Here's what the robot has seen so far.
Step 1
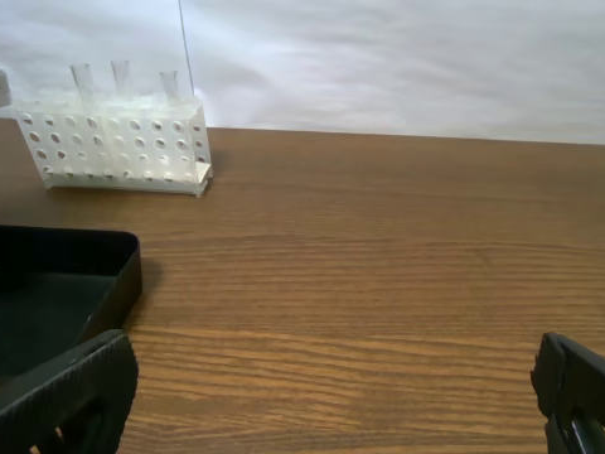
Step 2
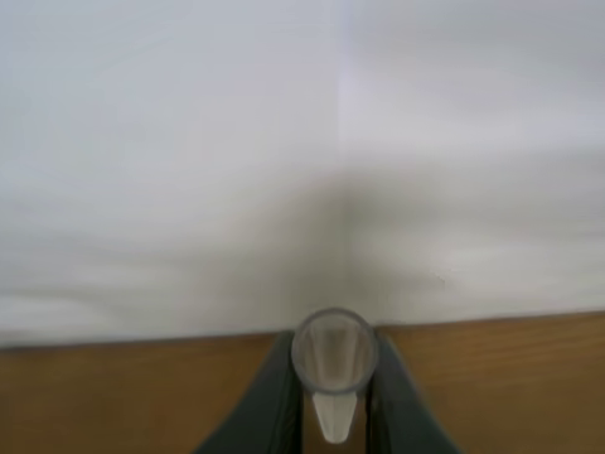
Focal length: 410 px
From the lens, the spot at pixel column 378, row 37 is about 219 millimetres away.
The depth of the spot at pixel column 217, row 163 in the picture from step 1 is 531 millimetres.
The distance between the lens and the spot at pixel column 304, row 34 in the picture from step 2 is 220 millimetres.
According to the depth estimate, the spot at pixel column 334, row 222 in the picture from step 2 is 323 millimetres from the camera.
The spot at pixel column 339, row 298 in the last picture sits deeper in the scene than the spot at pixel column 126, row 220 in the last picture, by 73 millimetres.
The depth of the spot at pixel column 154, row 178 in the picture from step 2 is 297 millimetres.
